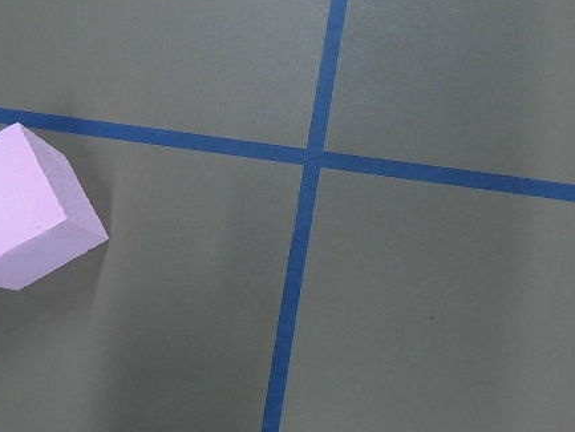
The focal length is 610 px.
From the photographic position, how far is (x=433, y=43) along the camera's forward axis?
0.38 meters

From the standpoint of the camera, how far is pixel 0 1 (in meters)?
0.40

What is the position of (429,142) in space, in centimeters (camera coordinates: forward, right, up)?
(36.6, 8.4, 4.3)

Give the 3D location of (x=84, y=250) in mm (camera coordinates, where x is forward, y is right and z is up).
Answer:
(359, -120, -20)

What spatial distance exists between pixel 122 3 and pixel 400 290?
0.25 meters

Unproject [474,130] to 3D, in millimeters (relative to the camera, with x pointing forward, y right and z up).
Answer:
(366, 110, 50)

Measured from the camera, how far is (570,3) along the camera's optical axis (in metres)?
0.38

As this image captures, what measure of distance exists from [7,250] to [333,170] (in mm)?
184

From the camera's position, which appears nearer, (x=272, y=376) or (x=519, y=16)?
(x=272, y=376)

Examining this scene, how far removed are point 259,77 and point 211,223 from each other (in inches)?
3.72

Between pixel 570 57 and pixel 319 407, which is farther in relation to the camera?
pixel 570 57

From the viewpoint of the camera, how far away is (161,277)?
359mm

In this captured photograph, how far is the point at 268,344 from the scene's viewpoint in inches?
13.71

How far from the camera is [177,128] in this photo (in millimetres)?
375

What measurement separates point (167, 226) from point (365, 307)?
0.413ft

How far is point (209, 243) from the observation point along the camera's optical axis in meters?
0.36

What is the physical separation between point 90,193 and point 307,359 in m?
0.16

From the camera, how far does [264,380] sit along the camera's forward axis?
345 mm

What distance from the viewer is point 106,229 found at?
1.201 ft

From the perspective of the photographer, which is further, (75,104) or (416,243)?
(75,104)

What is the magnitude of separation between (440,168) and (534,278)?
0.08 meters
